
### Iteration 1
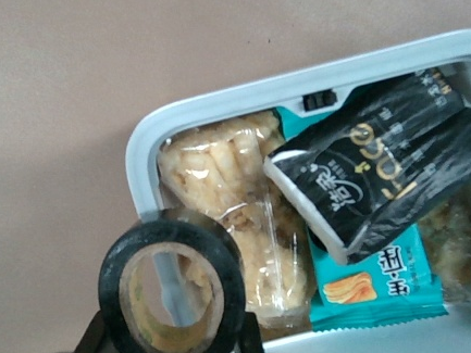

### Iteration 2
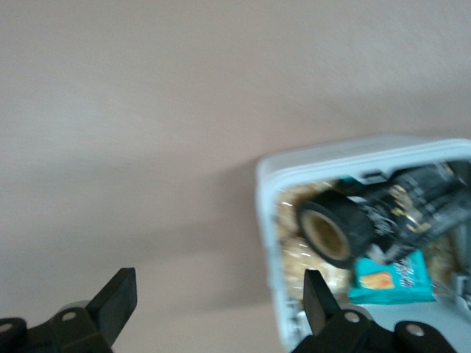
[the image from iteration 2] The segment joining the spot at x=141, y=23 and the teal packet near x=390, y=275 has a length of 31 cm.
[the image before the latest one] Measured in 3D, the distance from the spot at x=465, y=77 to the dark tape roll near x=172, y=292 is 14 cm.
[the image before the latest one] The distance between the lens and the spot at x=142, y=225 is 14 cm.
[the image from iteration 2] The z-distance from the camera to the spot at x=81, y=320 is 10 cm.
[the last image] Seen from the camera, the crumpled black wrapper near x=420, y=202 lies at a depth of 19 cm.
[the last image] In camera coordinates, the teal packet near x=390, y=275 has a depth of 22 cm.
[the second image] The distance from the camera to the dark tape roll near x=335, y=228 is 20 cm.
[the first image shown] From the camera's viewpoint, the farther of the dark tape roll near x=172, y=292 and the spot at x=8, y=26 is the spot at x=8, y=26.
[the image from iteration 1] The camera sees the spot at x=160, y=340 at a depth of 14 cm.
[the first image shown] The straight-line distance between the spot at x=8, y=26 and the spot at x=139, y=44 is 8 cm.
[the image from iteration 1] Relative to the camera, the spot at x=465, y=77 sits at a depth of 17 cm.
